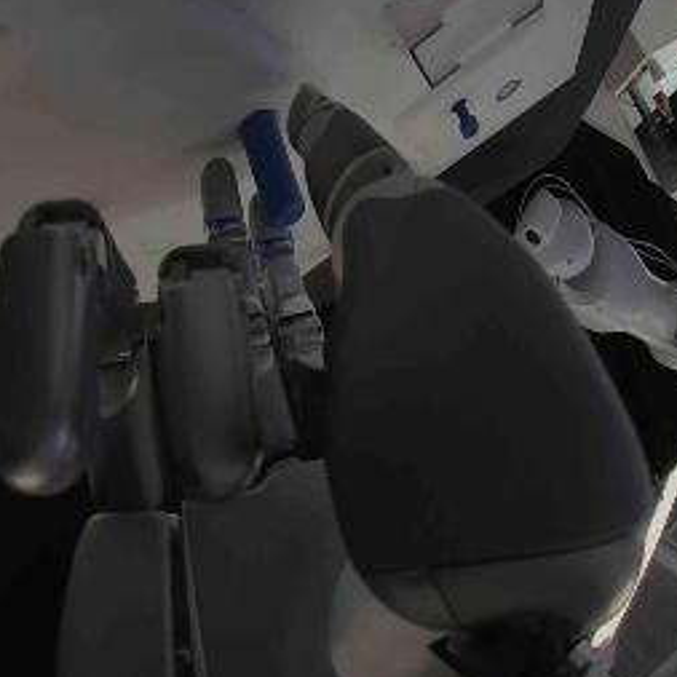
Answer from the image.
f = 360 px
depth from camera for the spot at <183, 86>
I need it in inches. 3.9 inches.
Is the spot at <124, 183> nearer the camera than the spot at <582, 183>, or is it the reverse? The spot at <124, 183>.
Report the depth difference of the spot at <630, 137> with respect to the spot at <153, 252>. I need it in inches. 40.4 inches.
